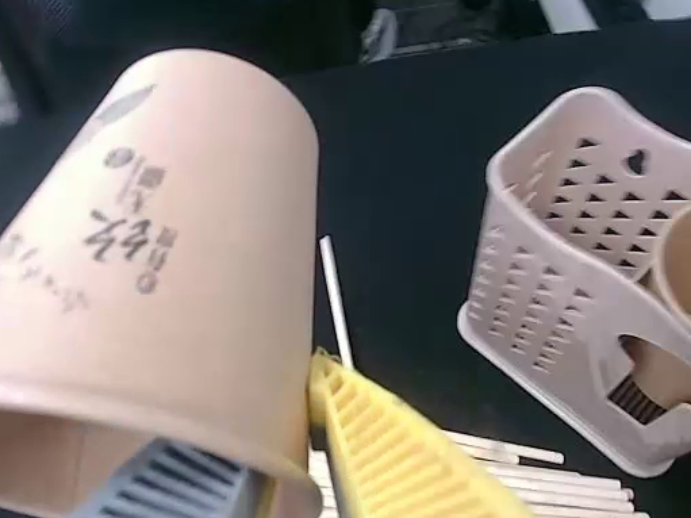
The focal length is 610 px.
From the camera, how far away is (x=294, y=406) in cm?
10.9

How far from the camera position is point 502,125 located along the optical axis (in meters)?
0.47

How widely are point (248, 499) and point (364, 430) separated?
2.2cm

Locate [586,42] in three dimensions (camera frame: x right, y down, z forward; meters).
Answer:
(0.194, -0.175, 0.502)

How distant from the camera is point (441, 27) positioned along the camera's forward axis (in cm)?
134.4

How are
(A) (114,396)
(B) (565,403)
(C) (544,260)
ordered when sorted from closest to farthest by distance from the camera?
(A) (114,396), (C) (544,260), (B) (565,403)

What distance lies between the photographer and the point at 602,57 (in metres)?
0.49

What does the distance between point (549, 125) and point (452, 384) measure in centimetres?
17.1

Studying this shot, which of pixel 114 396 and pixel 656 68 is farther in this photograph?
pixel 656 68

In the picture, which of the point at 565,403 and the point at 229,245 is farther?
the point at 565,403

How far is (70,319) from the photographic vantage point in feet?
0.30

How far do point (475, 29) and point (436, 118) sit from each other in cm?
96.1

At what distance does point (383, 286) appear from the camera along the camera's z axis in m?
0.42

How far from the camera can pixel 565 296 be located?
11.08 inches

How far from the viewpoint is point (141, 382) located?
0.287 feet

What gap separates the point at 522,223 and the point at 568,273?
0.096ft

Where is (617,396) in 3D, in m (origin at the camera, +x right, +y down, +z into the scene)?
(0.136, 0.069, 0.313)

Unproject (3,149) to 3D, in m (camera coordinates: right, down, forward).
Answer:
(-0.278, -0.089, 0.496)

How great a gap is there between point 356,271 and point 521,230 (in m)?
0.17

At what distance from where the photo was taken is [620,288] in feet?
0.80

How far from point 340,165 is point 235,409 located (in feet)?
1.25

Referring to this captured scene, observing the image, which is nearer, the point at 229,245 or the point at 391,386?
the point at 229,245

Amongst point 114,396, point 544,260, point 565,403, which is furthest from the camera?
point 565,403
